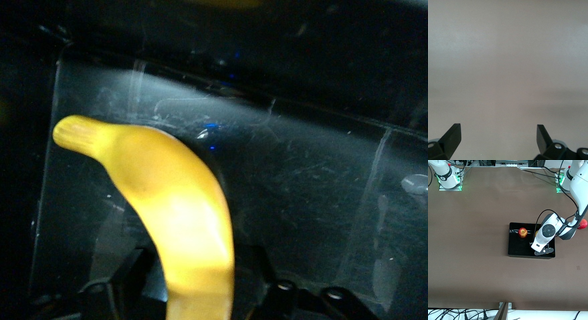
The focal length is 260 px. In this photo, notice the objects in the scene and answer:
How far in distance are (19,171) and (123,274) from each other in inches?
2.89

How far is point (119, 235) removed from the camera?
0.15 m

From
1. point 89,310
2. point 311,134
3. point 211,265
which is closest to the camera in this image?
point 89,310

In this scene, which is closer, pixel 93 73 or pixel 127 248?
pixel 93 73

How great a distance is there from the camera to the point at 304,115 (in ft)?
0.44

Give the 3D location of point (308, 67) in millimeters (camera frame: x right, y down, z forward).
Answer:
(34, -36, 96)

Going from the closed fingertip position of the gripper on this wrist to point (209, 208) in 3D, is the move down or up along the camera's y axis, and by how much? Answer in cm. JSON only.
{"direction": "up", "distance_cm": 4.2}

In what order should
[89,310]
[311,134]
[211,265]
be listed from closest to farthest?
[89,310] < [211,265] < [311,134]

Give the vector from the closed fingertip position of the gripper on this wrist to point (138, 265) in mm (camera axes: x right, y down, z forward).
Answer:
(-33, -4, -18)

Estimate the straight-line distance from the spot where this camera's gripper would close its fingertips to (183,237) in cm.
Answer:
5.8

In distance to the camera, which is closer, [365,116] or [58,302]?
[58,302]

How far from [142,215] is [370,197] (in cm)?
12.3

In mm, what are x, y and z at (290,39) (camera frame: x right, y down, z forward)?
(23, -39, 81)

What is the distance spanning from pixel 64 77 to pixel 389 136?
6.86 inches

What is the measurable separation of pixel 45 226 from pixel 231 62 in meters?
0.14

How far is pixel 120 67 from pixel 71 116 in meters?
0.04

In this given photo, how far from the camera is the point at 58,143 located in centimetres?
13.1

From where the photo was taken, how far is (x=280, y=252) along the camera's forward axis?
153mm

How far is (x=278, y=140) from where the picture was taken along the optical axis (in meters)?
0.14

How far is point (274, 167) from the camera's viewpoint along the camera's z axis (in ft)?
0.47

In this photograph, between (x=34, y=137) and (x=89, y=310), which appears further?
(x=34, y=137)

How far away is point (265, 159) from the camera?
0.14 metres

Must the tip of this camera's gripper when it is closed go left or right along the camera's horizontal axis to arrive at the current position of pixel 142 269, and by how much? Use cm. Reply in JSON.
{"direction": "left", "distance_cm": 3.3}

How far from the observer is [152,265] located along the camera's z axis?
15.7 centimetres

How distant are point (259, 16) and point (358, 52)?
0.106ft

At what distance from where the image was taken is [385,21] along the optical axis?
61 millimetres

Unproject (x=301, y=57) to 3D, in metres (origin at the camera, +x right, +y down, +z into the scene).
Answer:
(0.030, -0.037, 0.091)
